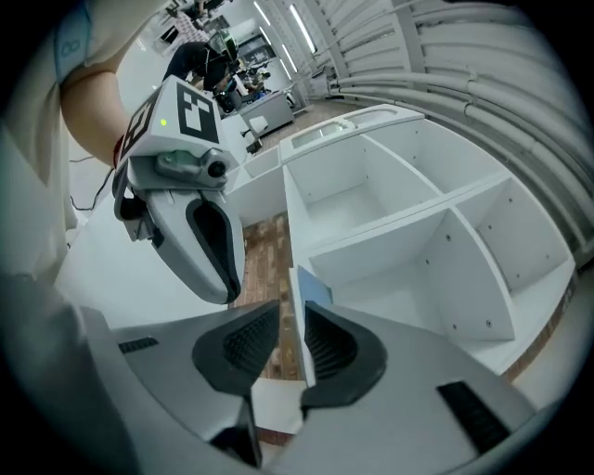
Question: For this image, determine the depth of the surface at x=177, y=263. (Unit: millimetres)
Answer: Roughly 82 mm

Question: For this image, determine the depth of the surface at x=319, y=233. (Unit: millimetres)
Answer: Roughly 571 mm

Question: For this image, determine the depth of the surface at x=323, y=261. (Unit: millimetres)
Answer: Roughly 267 mm

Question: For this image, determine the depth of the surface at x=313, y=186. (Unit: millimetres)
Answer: Roughly 611 mm

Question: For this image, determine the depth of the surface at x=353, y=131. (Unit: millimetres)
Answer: Roughly 432 mm

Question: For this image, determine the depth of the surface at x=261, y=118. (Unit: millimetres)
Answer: Roughly 1455 mm

